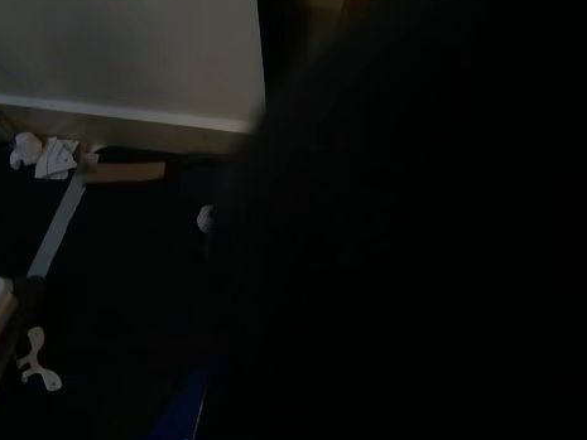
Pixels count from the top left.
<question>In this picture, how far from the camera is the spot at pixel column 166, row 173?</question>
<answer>83.9 cm</answer>
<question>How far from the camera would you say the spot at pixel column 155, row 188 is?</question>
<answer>83.4 cm</answer>
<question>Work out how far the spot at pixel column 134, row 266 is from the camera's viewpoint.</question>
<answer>77.5 cm</answer>
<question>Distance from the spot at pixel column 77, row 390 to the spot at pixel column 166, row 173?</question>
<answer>34.4 cm</answer>
